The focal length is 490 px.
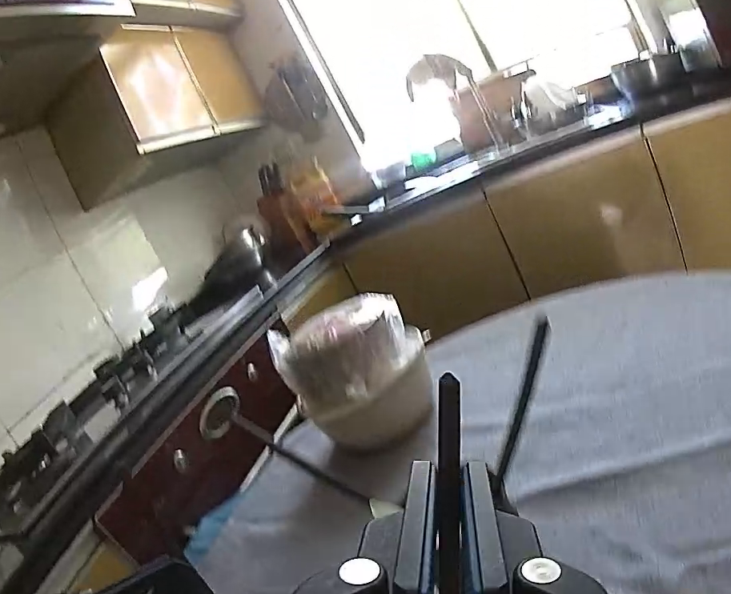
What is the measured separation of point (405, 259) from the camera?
128.9 centimetres

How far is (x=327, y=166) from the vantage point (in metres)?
1.84

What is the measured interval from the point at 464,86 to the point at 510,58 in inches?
10.78

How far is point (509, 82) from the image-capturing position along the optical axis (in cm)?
154.2

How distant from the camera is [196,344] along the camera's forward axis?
885mm

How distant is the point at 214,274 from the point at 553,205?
1.07 meters

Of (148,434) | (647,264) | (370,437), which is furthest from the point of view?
(647,264)

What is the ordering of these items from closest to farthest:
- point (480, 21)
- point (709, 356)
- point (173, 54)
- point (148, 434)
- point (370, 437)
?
point (709, 356) → point (370, 437) → point (148, 434) → point (173, 54) → point (480, 21)

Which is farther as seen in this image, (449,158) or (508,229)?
(449,158)

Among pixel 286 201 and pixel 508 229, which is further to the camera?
pixel 286 201

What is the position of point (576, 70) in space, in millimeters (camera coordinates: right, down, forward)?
(716, -831, 1510)

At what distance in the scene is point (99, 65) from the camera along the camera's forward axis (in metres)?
1.10

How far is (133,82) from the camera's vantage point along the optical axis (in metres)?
1.19

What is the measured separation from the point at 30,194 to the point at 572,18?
1817 mm

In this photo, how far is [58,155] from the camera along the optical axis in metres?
1.26

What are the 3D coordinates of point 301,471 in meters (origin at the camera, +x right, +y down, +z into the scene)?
(-0.091, 0.232, 0.633)

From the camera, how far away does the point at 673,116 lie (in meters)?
0.94

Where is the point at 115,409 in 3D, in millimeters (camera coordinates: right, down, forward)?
(-445, 182, 770)

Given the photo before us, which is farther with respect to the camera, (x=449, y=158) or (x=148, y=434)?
(x=449, y=158)

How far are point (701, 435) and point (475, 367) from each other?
1.129 ft

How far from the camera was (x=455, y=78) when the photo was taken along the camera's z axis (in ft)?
4.77

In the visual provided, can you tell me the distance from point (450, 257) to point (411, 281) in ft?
0.41

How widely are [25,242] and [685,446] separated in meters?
1.44
